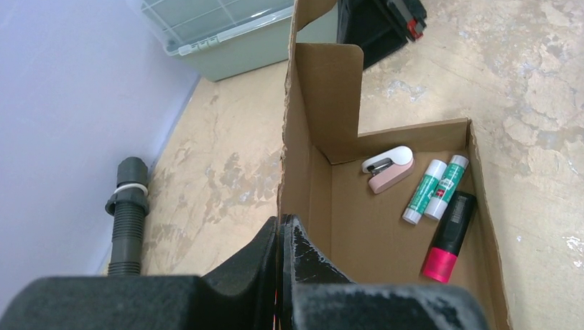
From where the camera is, is the spot at pixel (579, 112) the more distant one compared to the spot at pixel (195, 98)?
Answer: no
What is the depth value of the spot at pixel (383, 65)?
Answer: 482 millimetres
Is the spot at pixel (137, 199) nearer the camera than the spot at pixel (550, 250), or is it the reverse?
Answer: the spot at pixel (550, 250)
For my depth test, please say which of the spot at pixel (84, 260) and the spot at pixel (251, 271) is the farther object.
Answer: the spot at pixel (84, 260)
What distance is there between the spot at pixel (195, 98) and the spot at pixel (579, 112)?
Answer: 625 millimetres
I'm wondering how far the spot at pixel (383, 65) is from the spot at pixel (84, 260).
Answer: 633 millimetres
